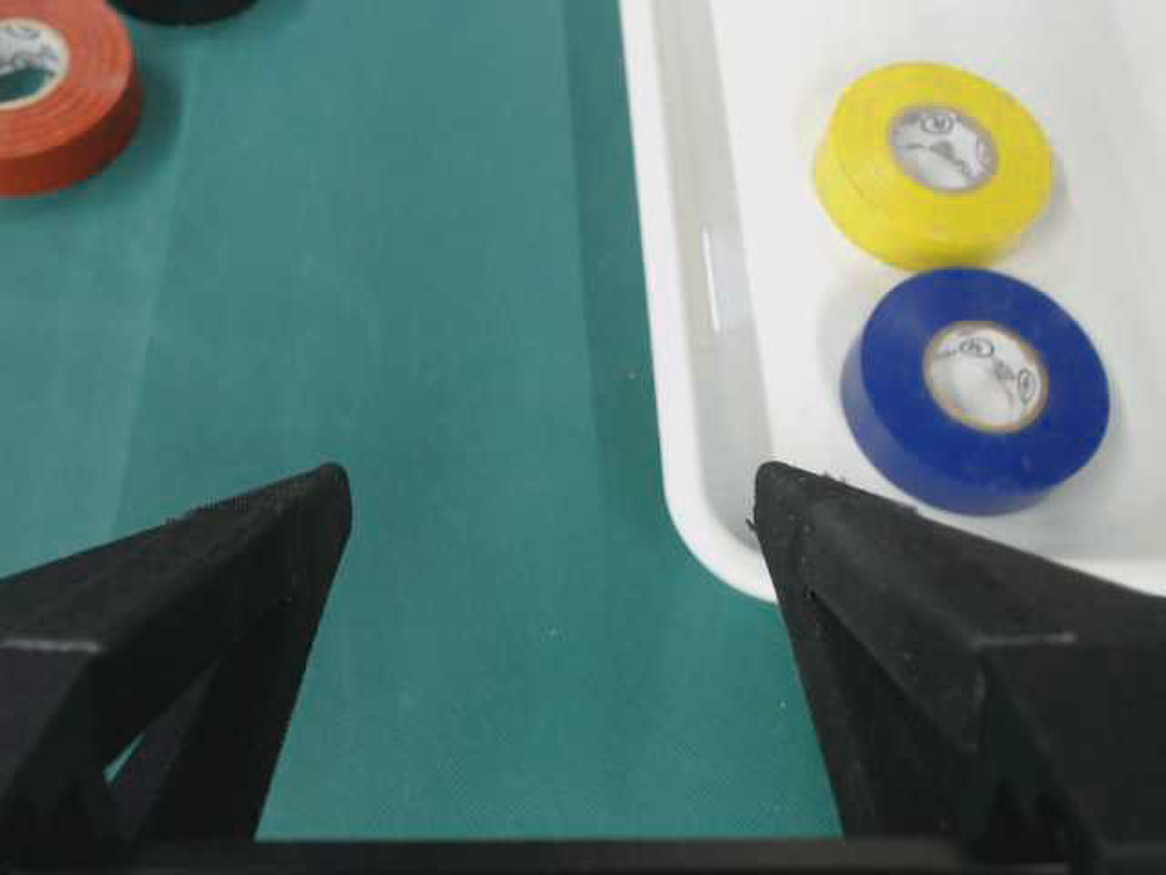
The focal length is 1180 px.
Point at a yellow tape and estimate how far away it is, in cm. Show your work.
Position in the image: (933, 164)
Opposite edges: (831, 125), (1039, 214)
Apparent size = √((1039 - 831)² + (214 - 125)²) = 226 px
Actual size ≈ 7.0 cm
Distance from the camera = focal length · actual size / apparent size = 1180 · 7.0 / 226 = 36.5 cm
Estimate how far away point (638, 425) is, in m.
0.342
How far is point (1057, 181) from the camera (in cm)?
40.1
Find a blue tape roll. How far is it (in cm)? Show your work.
Position in the image: (957, 318)
Opposite edges: (882, 301), (1061, 480)
Apparent size = √((1061 - 882)² + (480 - 301)²) = 253 px
Actual size ≈ 7.2 cm
Distance from the camera = focal length · actual size / apparent size = 1180 · 7.2 / 253 = 33.6 cm
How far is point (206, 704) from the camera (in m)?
0.126
